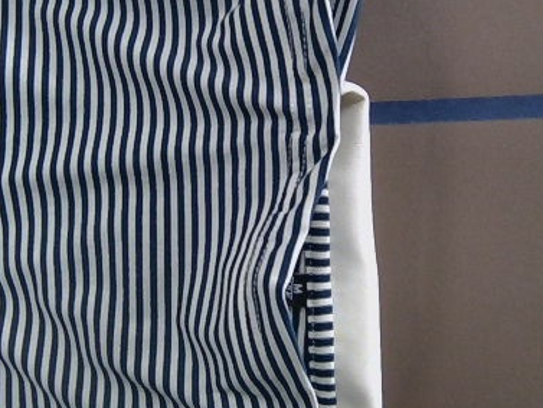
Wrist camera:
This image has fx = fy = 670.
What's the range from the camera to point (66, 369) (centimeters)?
~28.9 cm
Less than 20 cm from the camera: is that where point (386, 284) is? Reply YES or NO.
NO
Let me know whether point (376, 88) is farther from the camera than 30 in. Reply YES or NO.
NO
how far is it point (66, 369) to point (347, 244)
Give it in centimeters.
~13.5 cm
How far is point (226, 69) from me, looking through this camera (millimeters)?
~274 mm
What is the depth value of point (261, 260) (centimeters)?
~26.3 cm
